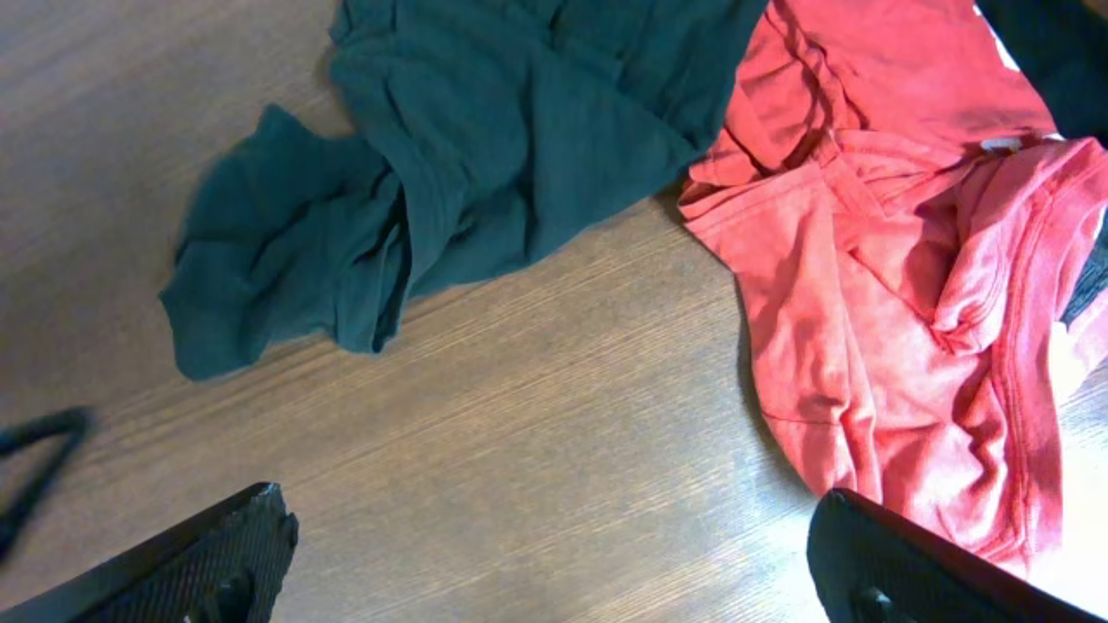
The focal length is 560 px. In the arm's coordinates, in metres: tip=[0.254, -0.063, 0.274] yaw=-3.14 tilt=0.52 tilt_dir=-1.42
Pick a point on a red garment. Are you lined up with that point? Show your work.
Red garment: pixel (902, 239)
Spot straight below the gripper: (587, 400)
Gap right in the picture ≈ 0.192 m
Gap up in the picture ≈ 0.101 m
Picture right, in the arm's axes = (cos(yaw), sin(yaw)) = (cos(-3.14), sin(-3.14)) = (-1.000, -0.002)
Picture up, in the arm's axes = (-sin(yaw), cos(yaw)) = (0.002, -1.000)
Move = gap right × picture right + gap up × picture up = 0.192 × (-1.000, -0.002) + 0.101 × (0.002, -1.000) = (-0.192, -0.101) m
Goal = tip + move = (0.254, -0.063) + (-0.192, -0.101) = (0.062, -0.164) m
Distance to move = √((-0.192)² + (-0.101)²) = 0.217 m
Lined up (within 0.02 m)? 0.217 ≥ 0.02, so no
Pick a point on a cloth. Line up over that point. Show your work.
Cloth: pixel (537, 106)
Spot straight below the gripper: (587, 400)
Gap right in the picture ≈ -0.033 m
Gap up in the picture ≈ 0.198 m
Picture right, in the arm's axes = (cos(yaw), sin(yaw)) = (cos(-3.14), sin(-3.14)) = (-1.000, -0.002)
Picture up, in the arm's axes = (-sin(yaw), cos(yaw)) = (0.002, -1.000)
Move = gap right × picture right + gap up × picture up = -0.033 × (-1.000, -0.002) + 0.198 × (0.002, -1.000) = (0.033, -0.198) m
Goal = tip + move = (0.254, -0.063) + (0.033, -0.198) = (0.287, -0.261) m
Distance to move = √(0.033² + (-0.198)²) = 0.201 m
Already lined up (within 0.02 m)? 0.201 ≥ 0.02, so no
